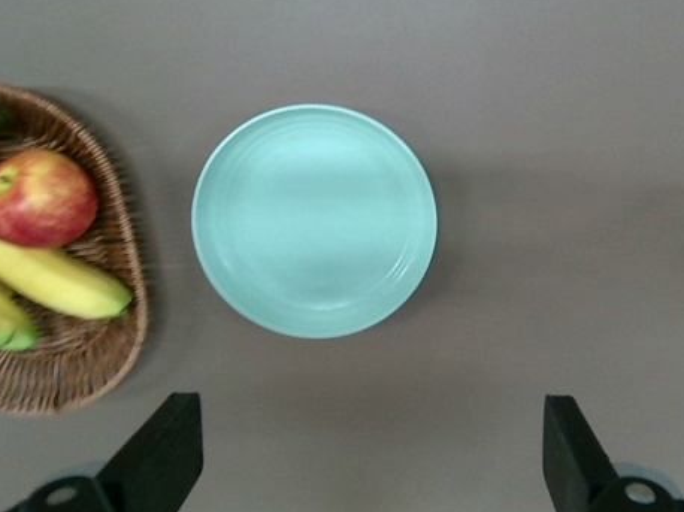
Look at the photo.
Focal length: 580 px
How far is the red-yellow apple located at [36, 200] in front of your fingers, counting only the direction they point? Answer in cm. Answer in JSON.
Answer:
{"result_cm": 24.6}
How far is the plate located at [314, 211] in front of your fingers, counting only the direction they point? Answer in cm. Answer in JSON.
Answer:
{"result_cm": 32.8}
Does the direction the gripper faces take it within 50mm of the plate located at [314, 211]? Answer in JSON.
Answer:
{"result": false}
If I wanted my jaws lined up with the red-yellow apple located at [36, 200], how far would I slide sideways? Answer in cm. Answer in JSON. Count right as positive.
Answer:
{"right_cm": -25.6}
